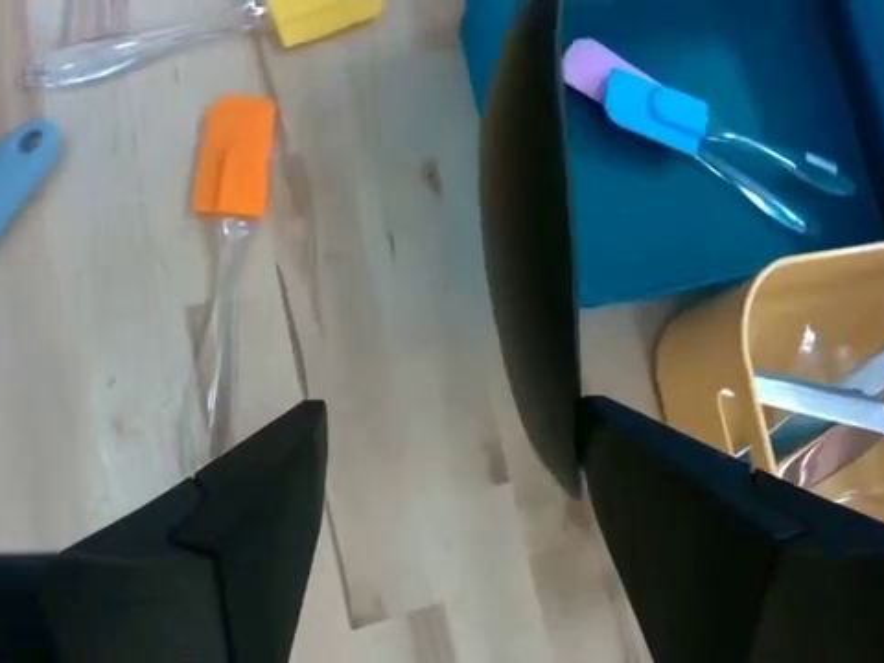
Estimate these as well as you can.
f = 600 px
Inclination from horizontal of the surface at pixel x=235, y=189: 1°
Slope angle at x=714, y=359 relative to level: 83°
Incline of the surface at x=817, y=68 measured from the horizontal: 2°
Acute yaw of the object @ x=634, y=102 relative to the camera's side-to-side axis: 17°
